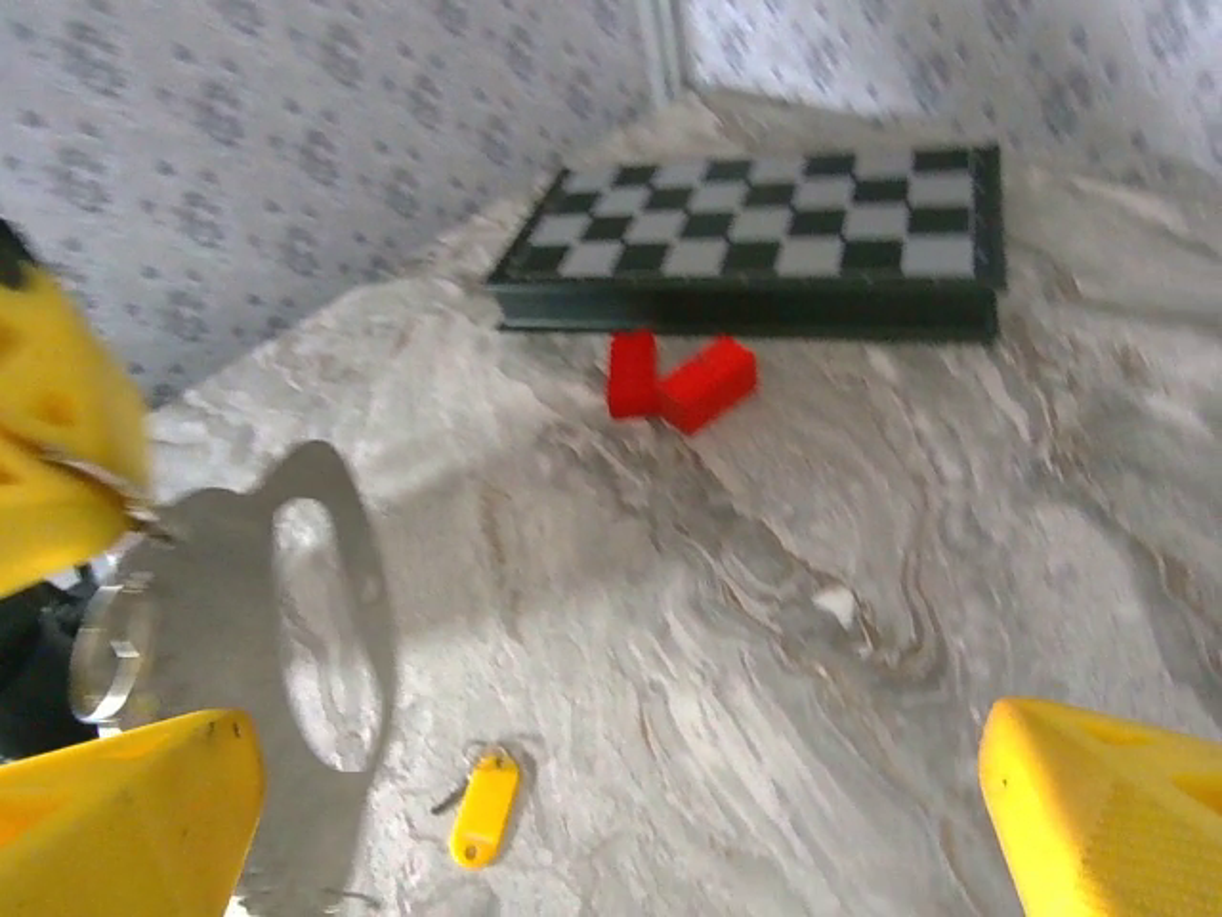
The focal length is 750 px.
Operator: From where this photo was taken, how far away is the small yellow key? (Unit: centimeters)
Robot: Approx. 33.4 cm.
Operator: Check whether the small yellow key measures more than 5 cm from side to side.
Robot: No.
